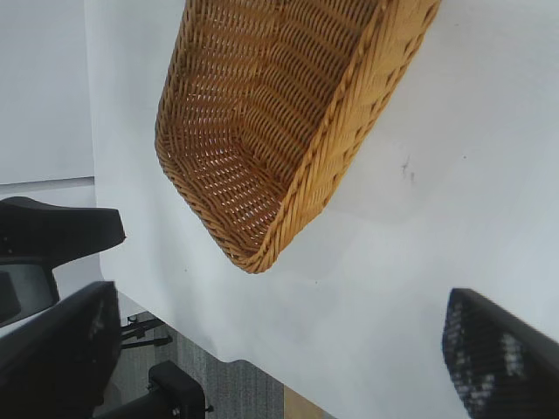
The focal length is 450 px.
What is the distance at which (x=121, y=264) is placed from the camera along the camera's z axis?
2.284ft

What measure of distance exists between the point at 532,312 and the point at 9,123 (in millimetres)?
682

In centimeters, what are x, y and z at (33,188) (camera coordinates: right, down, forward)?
(-38.0, -1.6, 69.1)

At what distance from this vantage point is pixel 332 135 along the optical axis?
0.266m

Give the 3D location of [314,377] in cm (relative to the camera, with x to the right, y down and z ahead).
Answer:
(3.0, 16.6, 41.9)

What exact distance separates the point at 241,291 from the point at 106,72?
1.270 ft

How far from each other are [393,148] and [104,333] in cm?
26.3

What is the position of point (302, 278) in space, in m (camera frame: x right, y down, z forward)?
(0.019, 0.074, 0.414)

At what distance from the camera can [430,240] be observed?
0.318 meters

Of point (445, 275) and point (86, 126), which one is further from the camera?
point (86, 126)

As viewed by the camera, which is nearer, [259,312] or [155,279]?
[259,312]

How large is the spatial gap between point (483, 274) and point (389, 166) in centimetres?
9.9

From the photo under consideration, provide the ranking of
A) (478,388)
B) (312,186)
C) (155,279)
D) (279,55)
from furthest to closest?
(155,279) → (279,55) → (312,186) → (478,388)

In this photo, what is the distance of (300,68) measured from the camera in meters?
0.378

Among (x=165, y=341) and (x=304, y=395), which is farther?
(x=165, y=341)

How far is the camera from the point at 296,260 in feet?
1.366

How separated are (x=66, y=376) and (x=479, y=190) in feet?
0.866

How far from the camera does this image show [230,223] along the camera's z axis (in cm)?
37.0

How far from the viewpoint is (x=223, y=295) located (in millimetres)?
512

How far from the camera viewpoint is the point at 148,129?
1.922ft

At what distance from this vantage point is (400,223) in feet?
1.094

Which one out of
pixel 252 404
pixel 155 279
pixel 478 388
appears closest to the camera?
pixel 478 388

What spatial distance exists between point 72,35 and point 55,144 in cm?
16.6
